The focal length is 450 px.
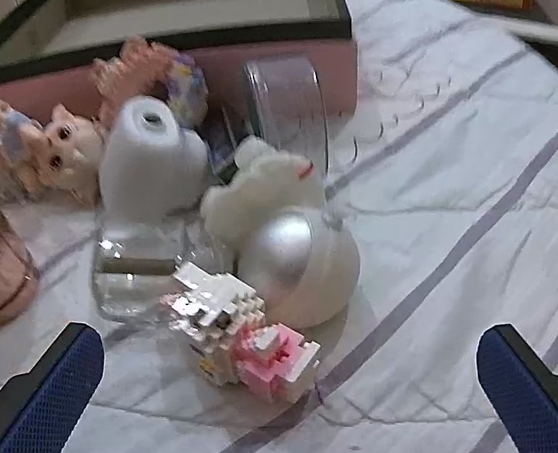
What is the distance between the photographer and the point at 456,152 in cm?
22.3

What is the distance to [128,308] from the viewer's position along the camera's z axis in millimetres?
178

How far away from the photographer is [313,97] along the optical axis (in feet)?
0.641

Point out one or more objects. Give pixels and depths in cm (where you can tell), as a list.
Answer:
- white cup [151, 157]: 18.0 cm
- clear glass jar [137, 271]

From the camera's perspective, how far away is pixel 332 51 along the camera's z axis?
224 mm

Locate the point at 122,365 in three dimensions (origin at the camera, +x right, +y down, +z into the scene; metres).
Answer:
(-0.060, 0.054, 0.160)

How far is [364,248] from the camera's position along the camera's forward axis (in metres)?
0.188

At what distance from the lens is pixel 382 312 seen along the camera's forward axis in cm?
16.7

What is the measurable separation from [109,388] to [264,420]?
2.37 inches

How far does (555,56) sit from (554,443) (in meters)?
1.248

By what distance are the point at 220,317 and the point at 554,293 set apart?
0.448 feet

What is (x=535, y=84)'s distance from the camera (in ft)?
0.862

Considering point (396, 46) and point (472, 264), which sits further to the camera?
point (396, 46)

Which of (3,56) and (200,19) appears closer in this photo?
(3,56)

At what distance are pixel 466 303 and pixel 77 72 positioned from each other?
0.235 metres

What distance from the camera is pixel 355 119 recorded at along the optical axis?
0.249m

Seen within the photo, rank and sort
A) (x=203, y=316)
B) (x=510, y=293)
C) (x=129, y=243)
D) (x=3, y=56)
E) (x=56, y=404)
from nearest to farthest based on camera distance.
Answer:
(x=56, y=404) → (x=203, y=316) → (x=510, y=293) → (x=129, y=243) → (x=3, y=56)

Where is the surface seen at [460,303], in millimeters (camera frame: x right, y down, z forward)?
(71, 31, 165)
